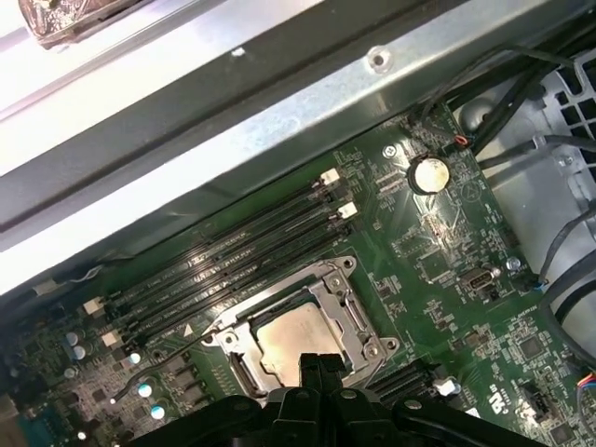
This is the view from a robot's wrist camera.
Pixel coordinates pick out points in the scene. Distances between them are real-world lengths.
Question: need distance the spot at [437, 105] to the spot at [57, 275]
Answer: 219mm

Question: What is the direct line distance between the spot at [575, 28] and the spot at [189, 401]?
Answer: 310mm

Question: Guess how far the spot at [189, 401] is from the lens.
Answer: 219mm

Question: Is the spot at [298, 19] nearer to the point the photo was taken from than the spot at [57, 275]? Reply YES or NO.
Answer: YES

